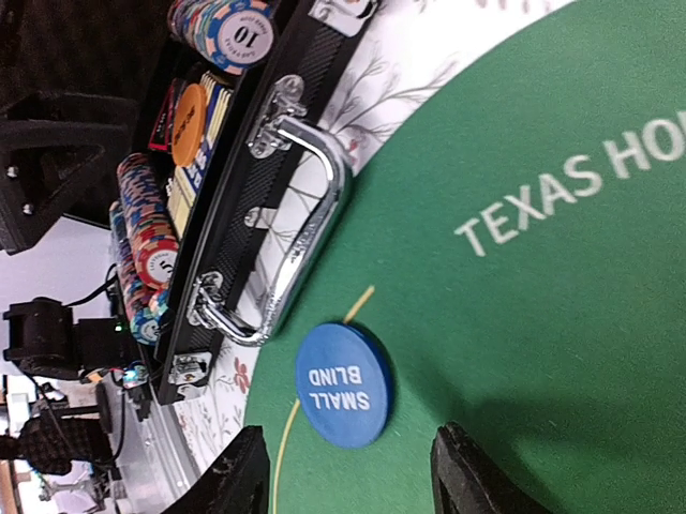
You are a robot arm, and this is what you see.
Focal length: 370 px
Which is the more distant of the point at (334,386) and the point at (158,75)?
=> The point at (158,75)
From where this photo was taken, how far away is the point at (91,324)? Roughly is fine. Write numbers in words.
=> Thirty-five centimetres
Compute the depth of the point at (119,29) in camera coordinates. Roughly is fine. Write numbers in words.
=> Twenty-three centimetres
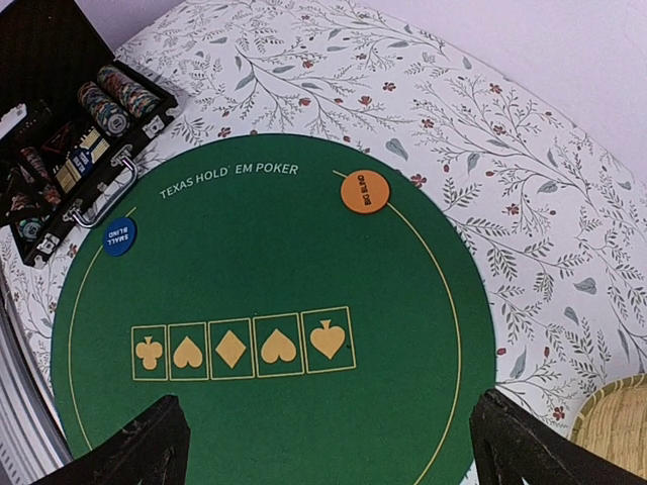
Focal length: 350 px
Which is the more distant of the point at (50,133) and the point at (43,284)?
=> The point at (50,133)
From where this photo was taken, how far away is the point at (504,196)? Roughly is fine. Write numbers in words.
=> Thirty-three centimetres
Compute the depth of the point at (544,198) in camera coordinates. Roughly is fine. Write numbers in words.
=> Thirty-three centimetres
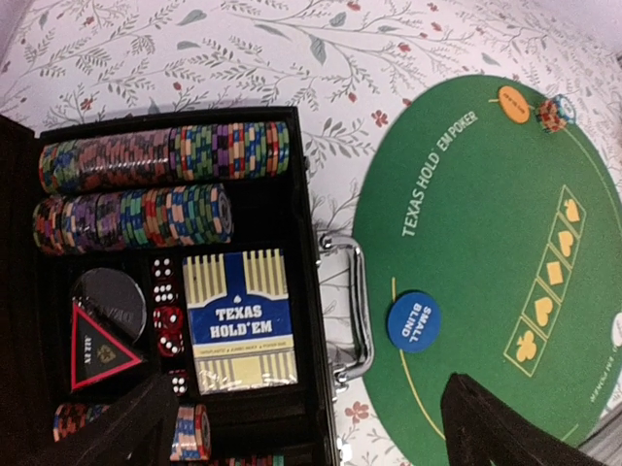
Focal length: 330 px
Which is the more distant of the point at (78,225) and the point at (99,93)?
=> The point at (99,93)
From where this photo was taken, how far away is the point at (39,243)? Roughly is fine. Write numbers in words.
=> Seventeen centimetres
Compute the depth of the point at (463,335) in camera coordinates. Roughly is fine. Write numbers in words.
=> Twenty-six centimetres
